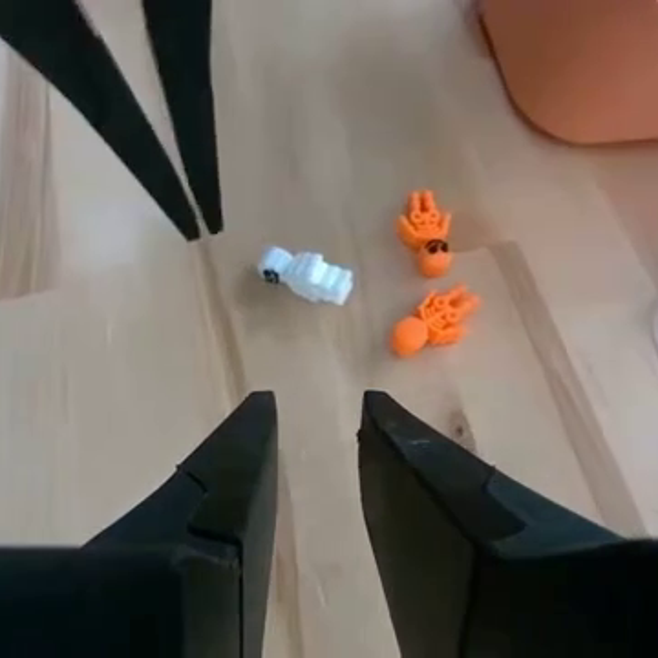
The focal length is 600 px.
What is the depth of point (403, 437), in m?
0.09
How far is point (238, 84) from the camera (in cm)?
26.8
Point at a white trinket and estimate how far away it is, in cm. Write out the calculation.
Position in the image: (307, 275)
Opposite edges: (264, 253), (349, 293)
Size in the image = sqrt((349 - 264)^2 + (293 - 253)^2) = 94 px
Actual size ≈ 3.4 cm
Depth = focal length * actual size / size in the image = 600 * 3.4 / 94 = 21.7 cm
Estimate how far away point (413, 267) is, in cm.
22.9
